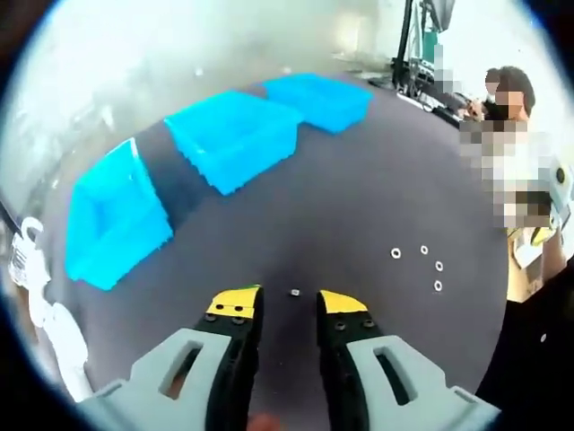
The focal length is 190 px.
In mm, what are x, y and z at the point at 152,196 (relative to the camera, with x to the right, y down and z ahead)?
(-110, -9, 119)

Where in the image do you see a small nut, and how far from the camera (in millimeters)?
(293, 291), 130 millimeters

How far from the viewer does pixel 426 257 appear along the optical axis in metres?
0.147

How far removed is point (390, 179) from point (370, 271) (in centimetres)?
12.5

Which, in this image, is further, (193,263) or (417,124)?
(417,124)

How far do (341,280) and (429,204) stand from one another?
0.151 m

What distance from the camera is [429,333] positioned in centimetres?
10.2

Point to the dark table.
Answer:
(359, 197)

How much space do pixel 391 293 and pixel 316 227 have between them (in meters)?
0.087

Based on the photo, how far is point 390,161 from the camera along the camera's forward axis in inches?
9.23

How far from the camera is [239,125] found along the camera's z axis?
26.9 cm

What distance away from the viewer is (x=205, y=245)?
0.493 feet

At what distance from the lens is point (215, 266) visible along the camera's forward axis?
0.140 meters

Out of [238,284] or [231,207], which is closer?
[238,284]

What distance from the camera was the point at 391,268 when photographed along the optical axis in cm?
14.2

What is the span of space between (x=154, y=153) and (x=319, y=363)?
1.102ft

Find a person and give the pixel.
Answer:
(515, 136)

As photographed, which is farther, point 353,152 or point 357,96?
point 357,96

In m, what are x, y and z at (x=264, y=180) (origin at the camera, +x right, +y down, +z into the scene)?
(-0.030, -0.029, 0.199)

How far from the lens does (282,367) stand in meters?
0.095
